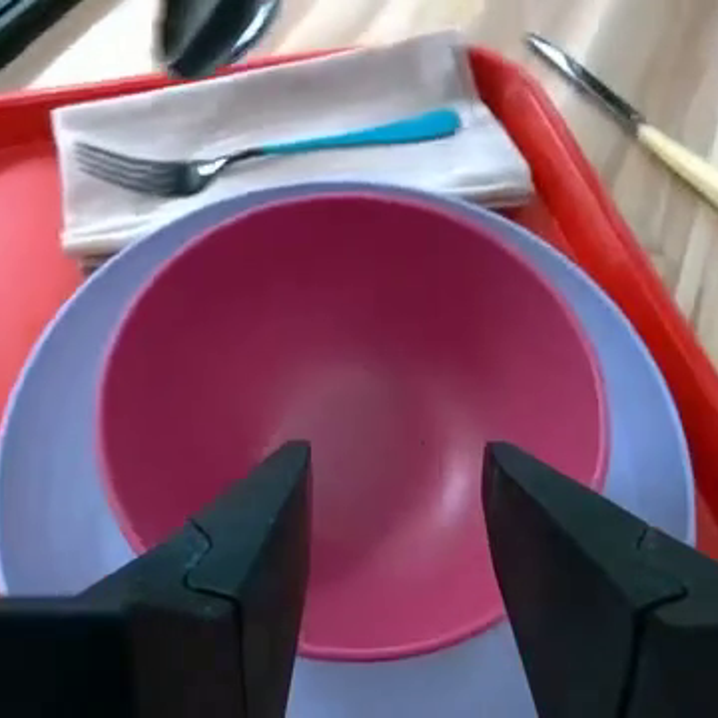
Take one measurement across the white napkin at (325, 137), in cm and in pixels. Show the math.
Actual size: about 23.4 cm
Opposite edges: (60, 171), (491, 116)
Size in pixels = sqrt((491 - 60)^2 + (171 - 116)^2) = 434 px
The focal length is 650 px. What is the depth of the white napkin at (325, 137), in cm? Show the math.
Depth = focal length * actual size / size in pixels = 650 * 23.4 / 434 = 35.0 cm
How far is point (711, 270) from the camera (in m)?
0.331
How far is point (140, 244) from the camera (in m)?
0.278
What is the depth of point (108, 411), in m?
0.189
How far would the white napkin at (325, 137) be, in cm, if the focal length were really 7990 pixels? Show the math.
Depth = focal length * actual size / size in pixels = 7990 * 23.4 / 434 = 430.8 cm
